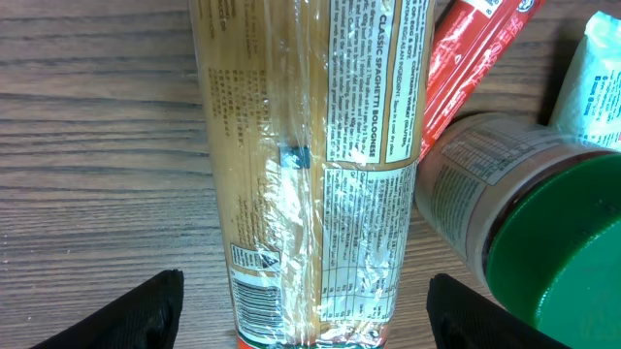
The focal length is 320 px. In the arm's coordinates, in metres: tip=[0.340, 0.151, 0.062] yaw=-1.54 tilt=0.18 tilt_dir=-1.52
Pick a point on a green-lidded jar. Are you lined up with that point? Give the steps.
Green-lidded jar: pixel (518, 190)
Where the gripper would land: (294, 231)
Gap right in the picture ≈ 0.070 m
Gap up in the picture ≈ 0.025 m
Picture right, in the arm's axes = (cos(yaw), sin(yaw)) = (cos(-1.54), sin(-1.54)) = (0.031, -1.000)
Picture up, in the arm's axes = (-sin(yaw), cos(yaw)) = (1.000, 0.031)
Move = gap right · picture right + gap up · picture up = 0.070 · (0.031, -1.000) + 0.025 · (1.000, 0.031) = (0.027, -0.069) m
New position = tip + move = (0.340, 0.151) + (0.027, -0.069) = (0.367, 0.082) m
Length of the move = √(0.027² + (-0.069)²) = 0.074 m
Lined up (within 0.02 m)? 0.074 ≥ 0.02, so no
